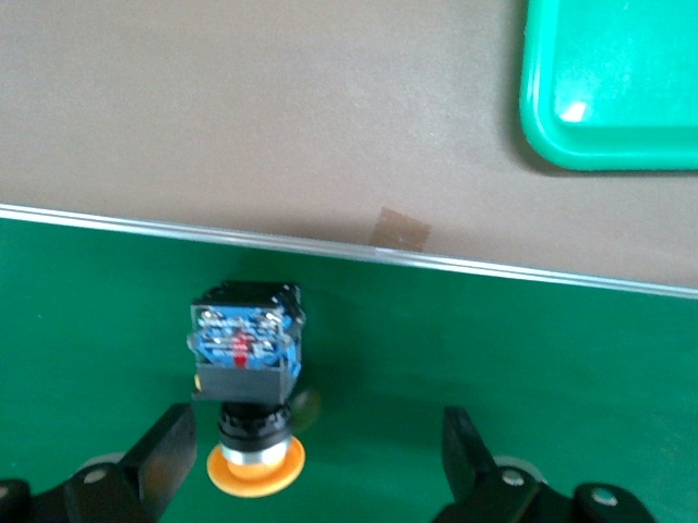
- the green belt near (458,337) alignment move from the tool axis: 5.4 cm right, 2.9 cm up
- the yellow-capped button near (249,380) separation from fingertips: 3.4 cm
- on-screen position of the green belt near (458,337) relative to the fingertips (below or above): above
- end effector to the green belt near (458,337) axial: 1.1 cm
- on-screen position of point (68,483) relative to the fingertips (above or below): below
